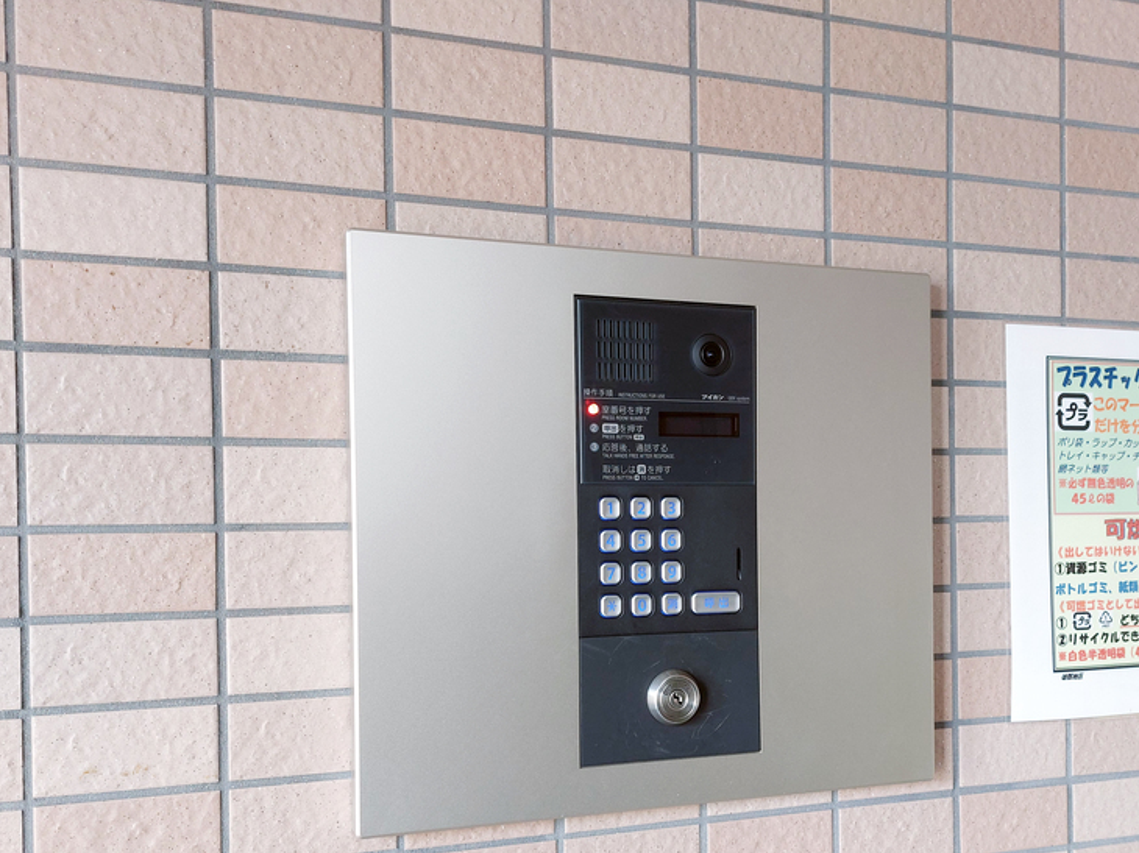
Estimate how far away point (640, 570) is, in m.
0.675
